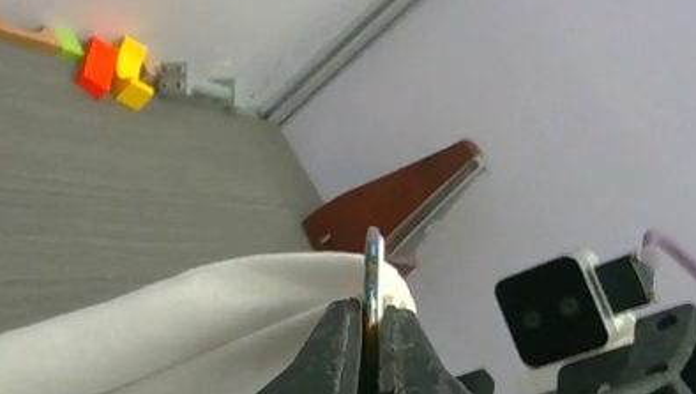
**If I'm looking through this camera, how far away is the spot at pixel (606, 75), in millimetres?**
806 mm

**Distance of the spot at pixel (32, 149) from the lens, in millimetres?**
578 mm

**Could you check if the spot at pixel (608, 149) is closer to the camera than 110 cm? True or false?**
true

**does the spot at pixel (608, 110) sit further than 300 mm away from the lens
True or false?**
true

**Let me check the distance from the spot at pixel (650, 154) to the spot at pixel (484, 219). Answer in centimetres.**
18.9 cm

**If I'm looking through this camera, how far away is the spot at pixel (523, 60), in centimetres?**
85.3 cm

